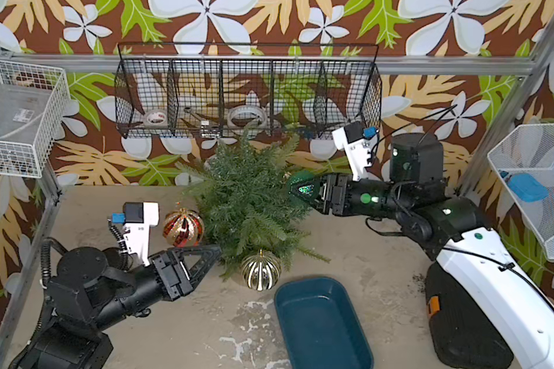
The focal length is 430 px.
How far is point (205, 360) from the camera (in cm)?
92.6
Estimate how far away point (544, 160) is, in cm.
95.6
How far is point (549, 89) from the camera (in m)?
0.940
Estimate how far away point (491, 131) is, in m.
1.105
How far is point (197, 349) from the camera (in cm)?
94.0
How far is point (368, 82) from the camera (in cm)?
96.7
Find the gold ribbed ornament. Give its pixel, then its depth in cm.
(260, 272), 75.4 cm
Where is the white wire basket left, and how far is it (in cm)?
(0, 114), 87.6 cm
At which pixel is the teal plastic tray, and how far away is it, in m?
(328, 347), 0.921 m
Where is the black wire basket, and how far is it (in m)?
(224, 89), 0.990 m
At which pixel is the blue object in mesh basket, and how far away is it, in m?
(529, 188), 0.877 m
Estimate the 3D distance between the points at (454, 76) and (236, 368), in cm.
83.0
